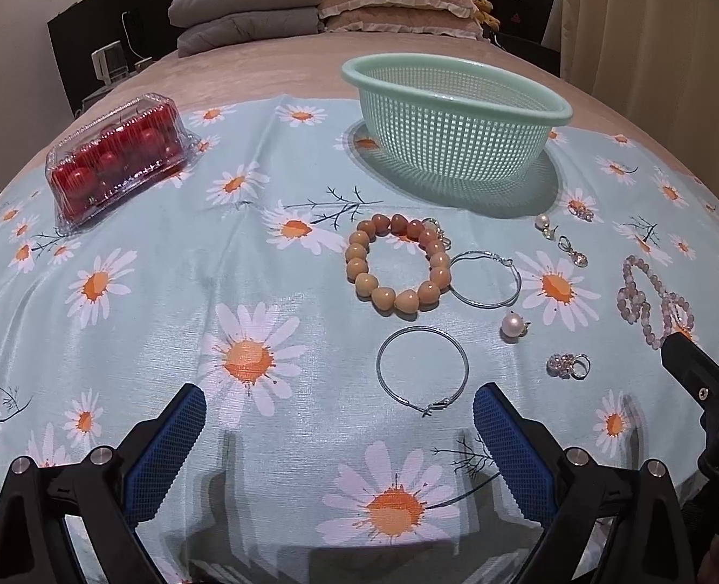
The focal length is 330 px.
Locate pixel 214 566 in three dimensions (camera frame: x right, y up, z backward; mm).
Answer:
(-59, -117, -95)

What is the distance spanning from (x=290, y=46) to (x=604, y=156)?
0.857m

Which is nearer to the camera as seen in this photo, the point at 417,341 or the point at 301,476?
the point at 301,476

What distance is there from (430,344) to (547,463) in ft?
0.325

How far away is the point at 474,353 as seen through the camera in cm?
15.8

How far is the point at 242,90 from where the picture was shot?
0.431m

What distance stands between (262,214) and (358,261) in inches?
3.32

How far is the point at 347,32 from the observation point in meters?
1.039

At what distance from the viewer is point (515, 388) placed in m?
0.147

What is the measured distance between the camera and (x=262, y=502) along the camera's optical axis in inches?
4.55

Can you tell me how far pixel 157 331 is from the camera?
0.157 metres

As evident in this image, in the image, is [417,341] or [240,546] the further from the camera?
[417,341]

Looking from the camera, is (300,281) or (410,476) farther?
(300,281)

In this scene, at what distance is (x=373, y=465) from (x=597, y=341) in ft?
0.481

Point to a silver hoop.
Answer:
(484,279)

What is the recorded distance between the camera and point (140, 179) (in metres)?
0.256

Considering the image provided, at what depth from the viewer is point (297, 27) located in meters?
0.998

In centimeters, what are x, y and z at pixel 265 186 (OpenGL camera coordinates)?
(-7.2, 8.2, -24.1)
